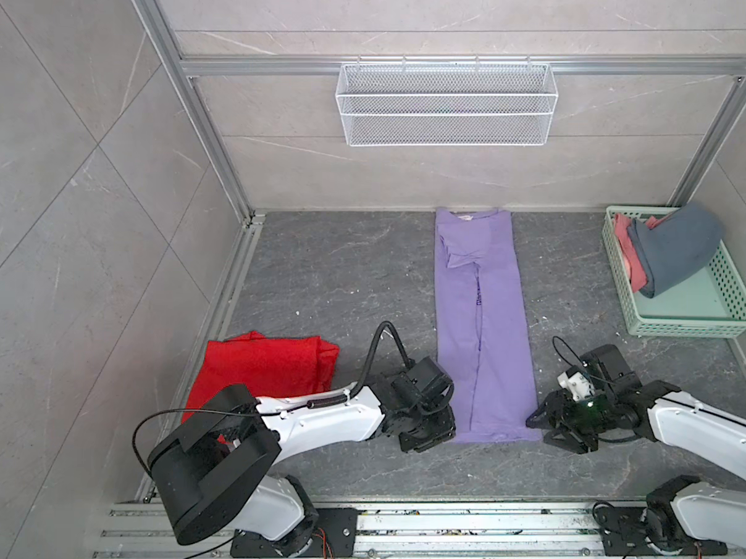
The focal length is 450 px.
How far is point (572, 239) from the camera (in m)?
1.17
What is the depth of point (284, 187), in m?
1.20
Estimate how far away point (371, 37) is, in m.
0.90
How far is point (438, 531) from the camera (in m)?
0.76
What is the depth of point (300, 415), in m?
0.50
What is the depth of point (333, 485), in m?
0.80
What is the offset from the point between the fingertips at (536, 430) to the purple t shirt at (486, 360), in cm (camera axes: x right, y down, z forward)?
-8.3, -10.8, 9.7
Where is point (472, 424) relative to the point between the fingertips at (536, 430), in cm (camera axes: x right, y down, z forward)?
-12.0, -0.8, 1.3
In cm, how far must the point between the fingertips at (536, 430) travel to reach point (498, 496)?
13.3
